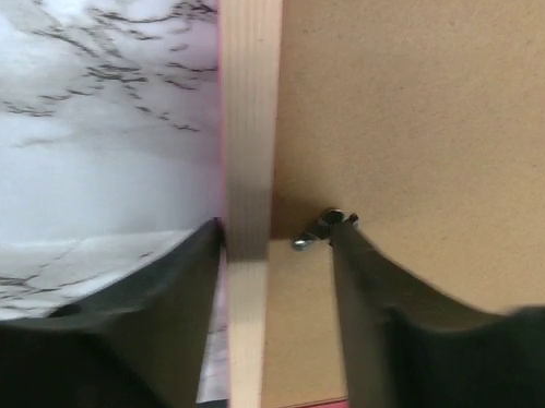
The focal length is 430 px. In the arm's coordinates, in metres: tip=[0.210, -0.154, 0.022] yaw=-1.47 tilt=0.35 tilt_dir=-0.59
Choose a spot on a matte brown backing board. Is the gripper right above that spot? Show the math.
Matte brown backing board: at (462, 91)
Going straight down, the gripper lands at: (276, 217)
Error right in the image: about 0.064 m
Error up in the image: about 0.044 m
Image right, in the arm's axes = (cos(yaw), sin(yaw)) = (cos(-1.47), sin(-1.47)) = (0.101, -0.995)
Image up, in the arm's axes = (-sin(yaw), cos(yaw)) = (0.995, 0.101)
Move = error right * image right + error up * image up = 0.064 * (0.101, -0.995) + 0.044 * (0.995, 0.101) = (0.050, -0.059) m
Goal = tip + move = (0.210, -0.154) + (0.050, -0.059) = (0.260, -0.213) m
Distance to move = sqrt(0.050^2 + (-0.059)^2) = 0.077 m
Lined up (within 0.02 m)? 0.077 >= 0.02, so no
